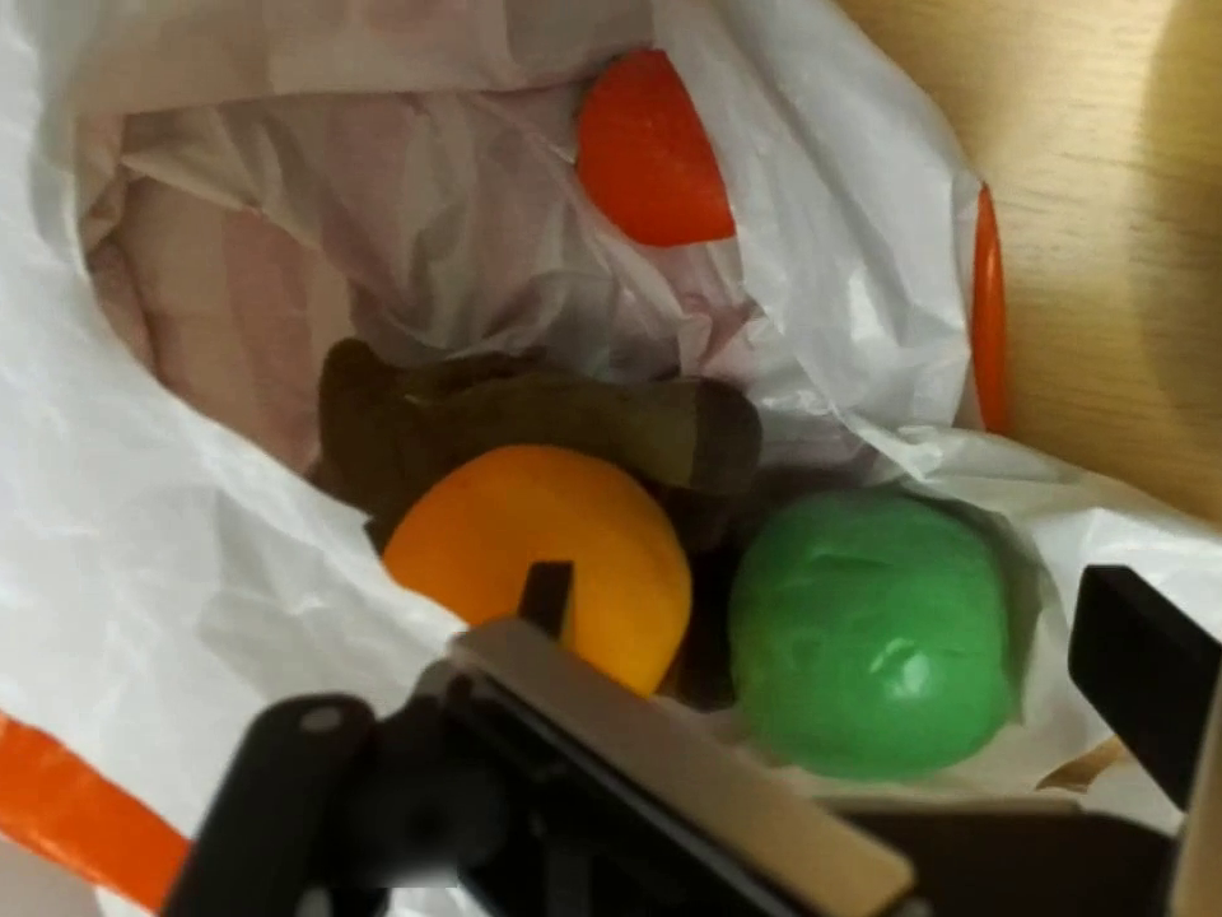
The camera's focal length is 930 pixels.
Input: is there a green fruit here
Output: Yes
Input: How far back from the lens is the orange fruit?
Output: 20.6cm
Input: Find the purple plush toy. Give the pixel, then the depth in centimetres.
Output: Not in frame
Input: Give a pixel on a brown stuffed toy, and its distance along the optical axis in centimetres.
Output: (549, 406), 24.1cm
